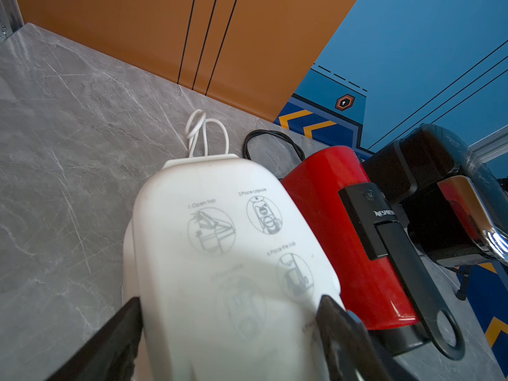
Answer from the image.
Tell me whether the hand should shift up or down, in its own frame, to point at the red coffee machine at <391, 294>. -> Down.
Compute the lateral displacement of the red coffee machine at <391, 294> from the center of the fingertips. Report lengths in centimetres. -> Right: 14.2 centimetres.
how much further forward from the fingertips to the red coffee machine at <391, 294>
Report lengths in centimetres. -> 6.6 centimetres.
